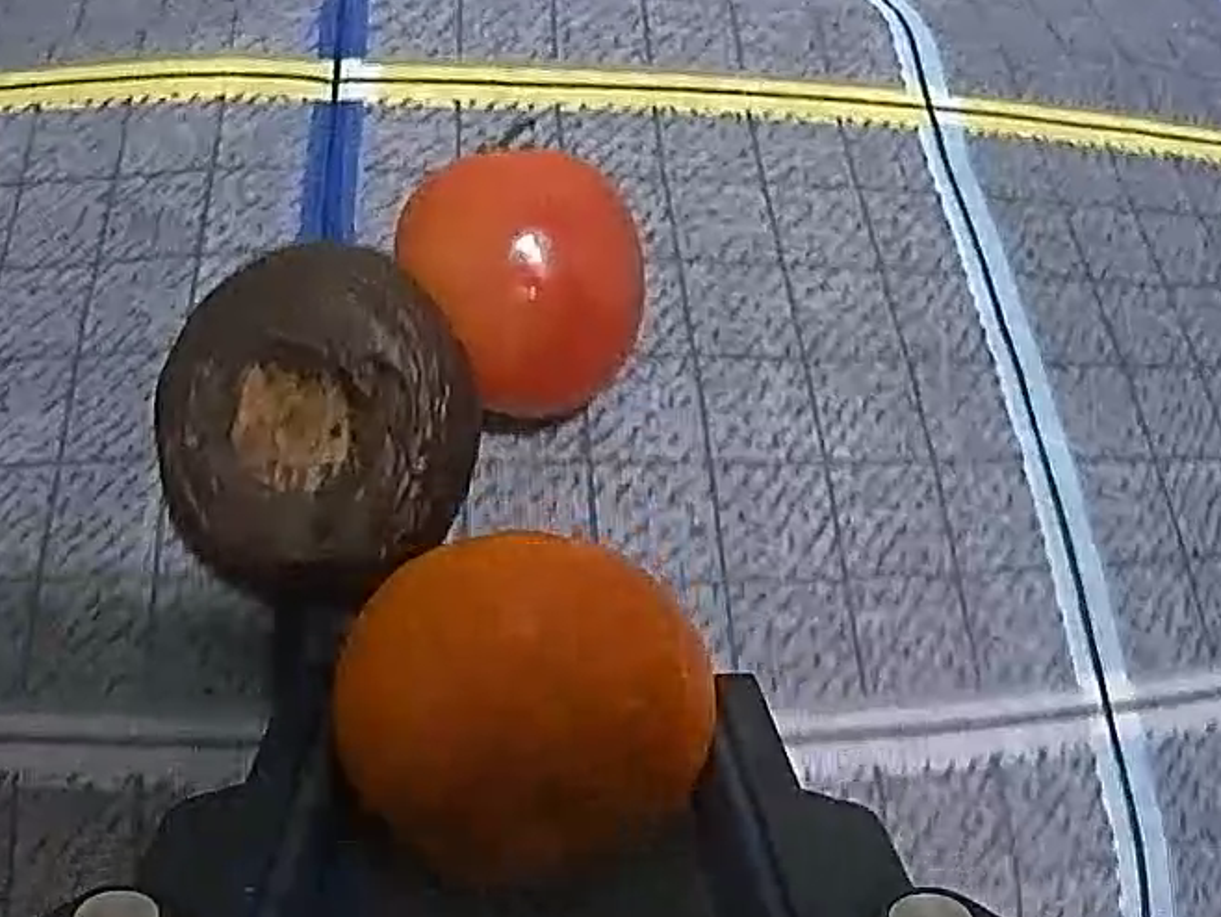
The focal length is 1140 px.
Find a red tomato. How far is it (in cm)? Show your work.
Position in the image: (522, 281)
Endpoints: (469, 157), (604, 390)
Size in the image = sqrt((604 - 469)**2 + (390 - 157)**2) = 269 px
True size ~ 3.3 cm
Distance = focal length * true size / size in the image = 1140 * 3.3 / 269 = 14.0 cm
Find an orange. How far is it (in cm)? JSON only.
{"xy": [522, 704], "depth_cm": 9.6}
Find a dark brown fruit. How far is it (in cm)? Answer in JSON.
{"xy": [316, 422], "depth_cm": 12.1}
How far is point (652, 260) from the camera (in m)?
0.167
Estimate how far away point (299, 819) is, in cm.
8.9
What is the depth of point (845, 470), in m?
0.150
